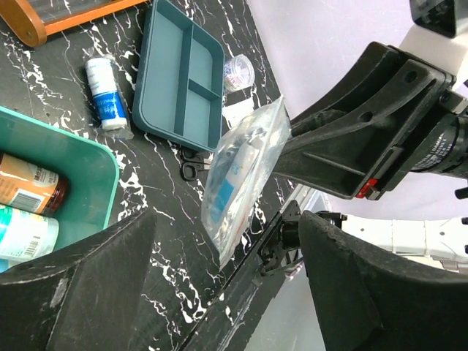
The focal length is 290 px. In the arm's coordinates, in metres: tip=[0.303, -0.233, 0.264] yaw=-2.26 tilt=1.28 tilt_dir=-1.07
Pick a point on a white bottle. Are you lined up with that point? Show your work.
White bottle: at (28, 234)
Going straight down, the gripper lands at: (225, 213)
Error right in the image ≈ -0.031 m
Error up in the image ≈ -0.008 m
Image right, in the arm's axes = (cos(yaw), sin(yaw)) = (cos(-2.26), sin(-2.26)) = (-0.636, -0.772)
Image up, in the arm's axes = (-sin(yaw), cos(yaw)) = (0.772, -0.636)
Move = error right * image right + error up * image up = -0.031 * (-0.636, -0.772) + (-0.008) * (0.772, -0.636) = (0.014, 0.029) m
Target = tip + move = (0.303, -0.233) + (0.014, 0.029) = (0.317, -0.204) m
Distance to move = sqrt(0.014^2 + 0.029^2) = 0.032 m
Lined up (within 0.02 m)? 0.032 >= 0.02, so no
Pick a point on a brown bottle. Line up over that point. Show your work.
Brown bottle: at (33, 189)
Going straight down, the gripper lands at: (225, 213)
Error right in the image ≈ -0.032 m
Error up in the image ≈ 0.031 m
Image right, in the arm's axes = (cos(yaw), sin(yaw)) = (cos(-2.26), sin(-2.26)) = (-0.636, -0.772)
Image up, in the arm's axes = (-sin(yaw), cos(yaw)) = (0.772, -0.636)
Move = error right * image right + error up * image up = -0.032 * (-0.636, -0.772) + 0.031 * (0.772, -0.636) = (0.044, 0.005) m
Target = tip + move = (0.303, -0.233) + (0.044, 0.005) = (0.347, -0.228) m
Distance to move = sqrt(0.044^2 + 0.005^2) = 0.044 m
Lined up before moving (within 0.02 m)? 0.044 >= 0.02, so no
